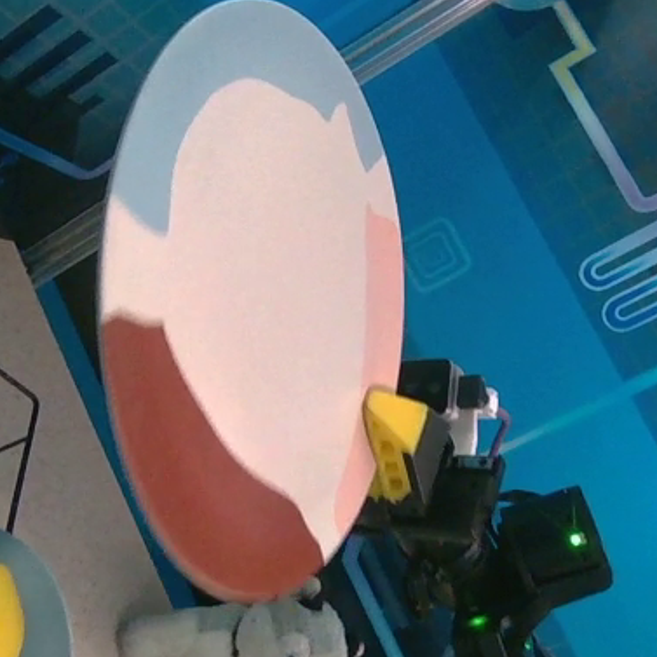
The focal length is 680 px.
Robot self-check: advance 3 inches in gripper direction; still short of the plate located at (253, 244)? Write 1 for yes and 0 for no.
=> 1
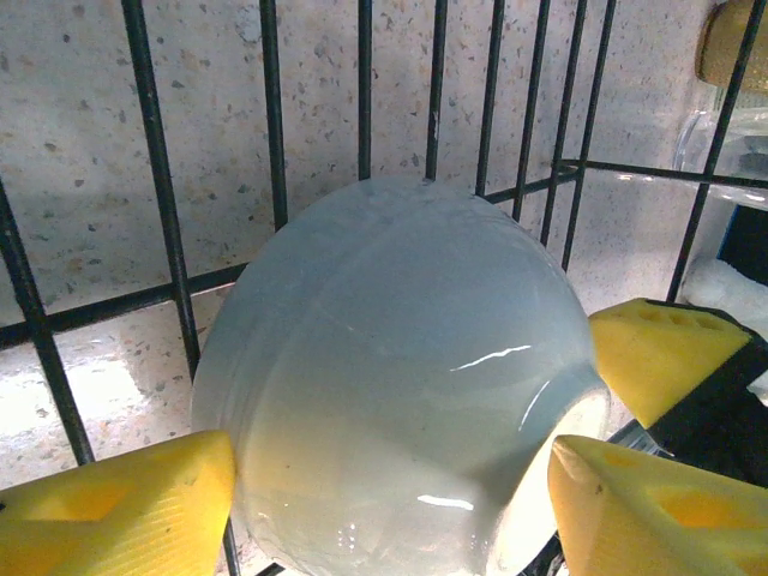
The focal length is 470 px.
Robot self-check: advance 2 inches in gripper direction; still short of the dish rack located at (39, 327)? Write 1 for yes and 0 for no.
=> 0
